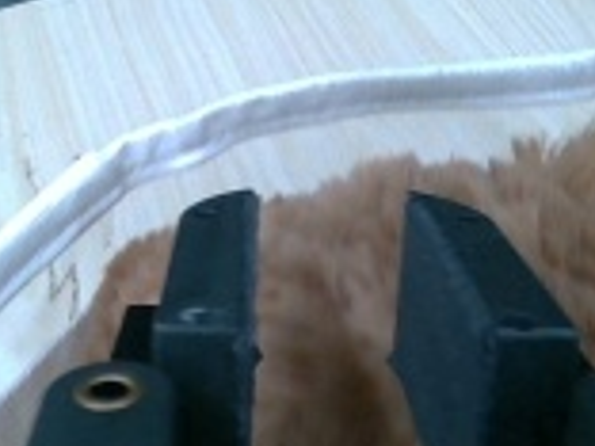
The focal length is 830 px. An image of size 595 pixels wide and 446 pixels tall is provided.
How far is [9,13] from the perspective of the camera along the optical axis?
0.45m

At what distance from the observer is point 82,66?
0.43 meters

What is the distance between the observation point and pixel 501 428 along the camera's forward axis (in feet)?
0.26

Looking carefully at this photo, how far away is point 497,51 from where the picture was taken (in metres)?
0.43

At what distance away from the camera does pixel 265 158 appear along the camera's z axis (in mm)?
393

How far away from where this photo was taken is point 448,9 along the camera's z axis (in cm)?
45.3

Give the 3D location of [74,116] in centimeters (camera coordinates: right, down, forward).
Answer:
(-11.3, -5.4, 41.1)

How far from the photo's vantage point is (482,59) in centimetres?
43.2

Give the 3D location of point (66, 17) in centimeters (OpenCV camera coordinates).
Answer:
(-12.8, -11.4, 44.9)

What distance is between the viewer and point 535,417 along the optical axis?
7.9 cm

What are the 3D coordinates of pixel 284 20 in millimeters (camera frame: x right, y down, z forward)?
(-8, -110, 448)

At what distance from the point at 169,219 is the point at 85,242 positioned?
0.129 feet

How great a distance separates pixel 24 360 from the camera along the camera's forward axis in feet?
1.12
